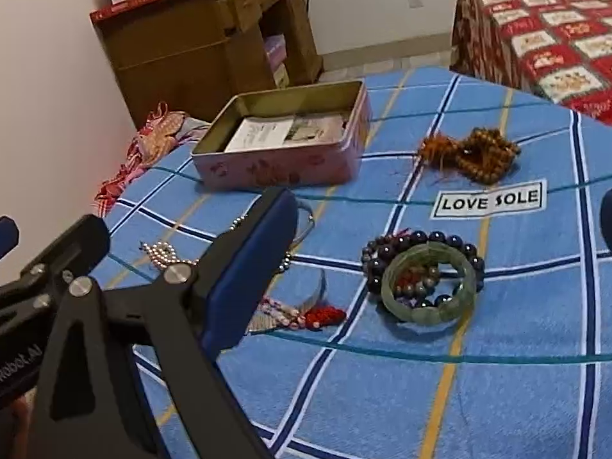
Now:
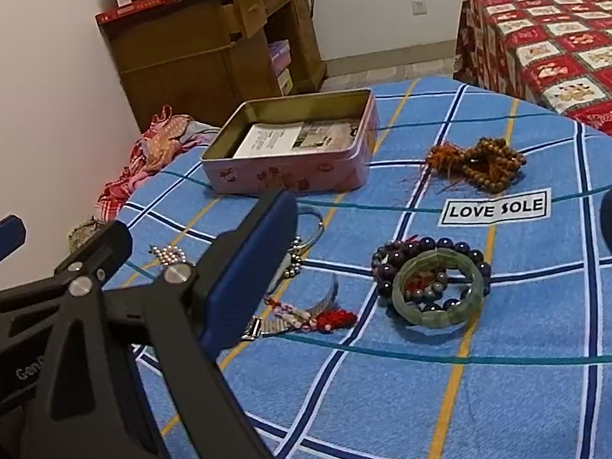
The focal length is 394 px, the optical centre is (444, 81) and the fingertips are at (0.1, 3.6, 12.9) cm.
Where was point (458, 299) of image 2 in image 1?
[450, 295]
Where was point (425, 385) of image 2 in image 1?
[416, 385]
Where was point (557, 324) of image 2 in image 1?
[554, 321]
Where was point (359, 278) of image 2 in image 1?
[349, 273]
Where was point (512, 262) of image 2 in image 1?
[507, 256]
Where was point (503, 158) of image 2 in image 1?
[497, 148]
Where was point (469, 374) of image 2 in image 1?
[461, 374]
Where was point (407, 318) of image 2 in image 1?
[397, 315]
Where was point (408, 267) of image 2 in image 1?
[398, 262]
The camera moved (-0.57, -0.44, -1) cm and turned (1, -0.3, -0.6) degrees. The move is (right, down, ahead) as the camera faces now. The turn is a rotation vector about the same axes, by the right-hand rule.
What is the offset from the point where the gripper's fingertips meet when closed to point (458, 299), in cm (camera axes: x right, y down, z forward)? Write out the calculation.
Match in image 1: (450, 295)
Lens distortion: too large to triangulate
Estimated depth ≈ 24.7 cm
Right of the camera ≈ 0.9 cm
Down from the camera ≈ 15.4 cm
From the fingertips = (right, down, depth) - fingertips = (0.9, 15.4, 24.7) - (0.1, 3.6, 12.9) = (0.8, 11.8, 11.8) cm
Would closing now pinch that exact spot? no
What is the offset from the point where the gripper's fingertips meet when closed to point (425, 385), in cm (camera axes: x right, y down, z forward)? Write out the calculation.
Match in image 1: (416, 385)
Lens distortion: too large to triangulate
Estimated depth ≈ 17.7 cm
Right of the camera ≈ -1.1 cm
Down from the camera ≈ 17.6 cm
From the fingertips = (right, down, depth) - fingertips = (-1.1, 17.6, 17.7) - (0.1, 3.6, 12.9) = (-1.2, 14.0, 4.8) cm
Would closing now pinch that exact spot? no
